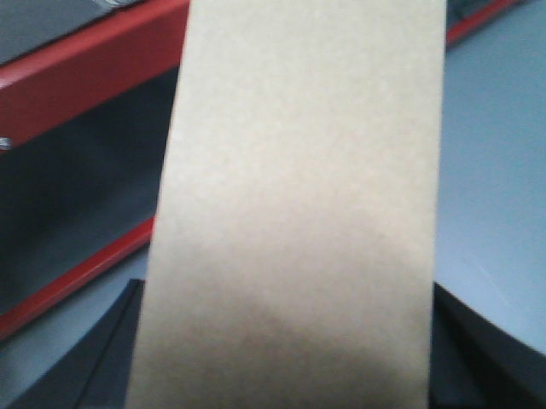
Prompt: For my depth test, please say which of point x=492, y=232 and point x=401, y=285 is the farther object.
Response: point x=492, y=232

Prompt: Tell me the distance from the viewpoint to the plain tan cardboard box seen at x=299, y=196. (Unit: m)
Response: 0.085

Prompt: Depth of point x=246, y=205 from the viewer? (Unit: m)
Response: 0.085

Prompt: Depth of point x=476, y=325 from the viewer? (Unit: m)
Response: 0.082

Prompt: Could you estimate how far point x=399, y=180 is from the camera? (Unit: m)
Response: 0.086

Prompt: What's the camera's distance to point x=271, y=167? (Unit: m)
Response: 0.087

